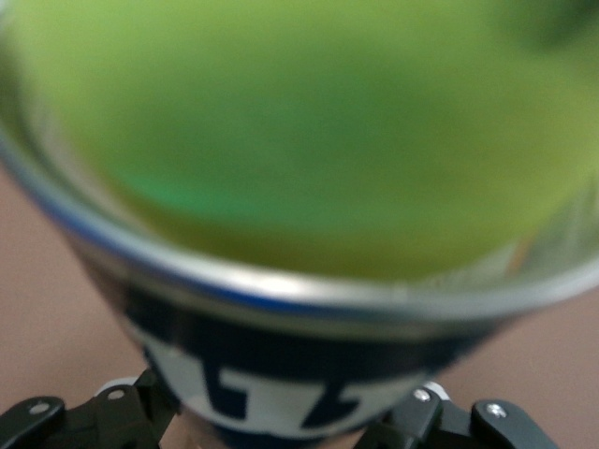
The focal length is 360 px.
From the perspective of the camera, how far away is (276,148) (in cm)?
18.7

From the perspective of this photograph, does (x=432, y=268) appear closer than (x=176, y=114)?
No

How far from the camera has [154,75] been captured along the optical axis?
7.58 inches

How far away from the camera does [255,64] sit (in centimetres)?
17.9

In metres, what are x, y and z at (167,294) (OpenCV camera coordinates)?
(-0.079, 0.038, 0.210)

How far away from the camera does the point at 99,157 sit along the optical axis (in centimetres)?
23.1

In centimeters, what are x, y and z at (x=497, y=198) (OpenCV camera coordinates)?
(11.7, -1.8, 21.6)

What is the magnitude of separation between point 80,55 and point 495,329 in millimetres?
324

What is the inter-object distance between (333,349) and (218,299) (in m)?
0.068

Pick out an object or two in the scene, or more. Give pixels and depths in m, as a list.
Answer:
- ball [299, 131]: 0.185 m

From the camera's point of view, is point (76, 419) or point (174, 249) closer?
point (76, 419)

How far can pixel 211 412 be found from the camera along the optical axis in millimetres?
136

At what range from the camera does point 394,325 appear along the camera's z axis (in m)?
0.205

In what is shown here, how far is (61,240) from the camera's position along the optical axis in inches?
10.06

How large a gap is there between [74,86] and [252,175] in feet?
0.440

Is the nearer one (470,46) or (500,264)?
(470,46)

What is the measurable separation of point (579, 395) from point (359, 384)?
183 millimetres

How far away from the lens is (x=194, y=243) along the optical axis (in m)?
0.215
